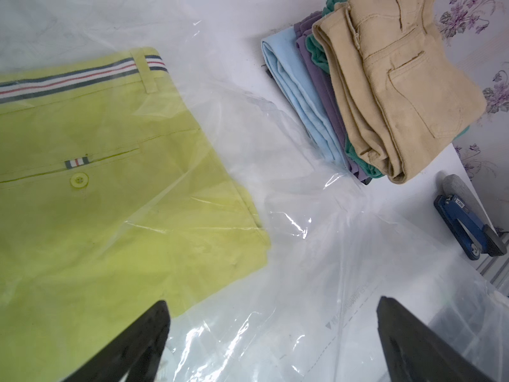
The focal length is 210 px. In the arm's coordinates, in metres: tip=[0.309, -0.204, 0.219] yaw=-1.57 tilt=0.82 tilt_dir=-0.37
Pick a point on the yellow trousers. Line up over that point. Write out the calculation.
Yellow trousers: at (107, 204)
Where the gripper would land: (221, 275)
Offset right in the picture ≈ -0.123 m
Offset up in the picture ≈ 0.070 m
Picture right, in the arm's axes = (cos(yaw), sin(yaw)) = (cos(-1.57), sin(-1.57)) = (0.001, -1.000)
Picture up, in the arm's axes = (-sin(yaw), cos(yaw)) = (1.000, 0.001)
Move = offset right × picture right + offset up × picture up = -0.123 × (0.001, -1.000) + 0.070 × (1.000, 0.001) = (0.070, 0.123) m
New position = tip + move = (0.309, -0.204) + (0.070, 0.123) = (0.379, -0.081) m
Length of the move = √(0.070² + 0.123²) = 0.142 m
Lined up already (within 0.02 m)? 0.142 ≥ 0.02, so no
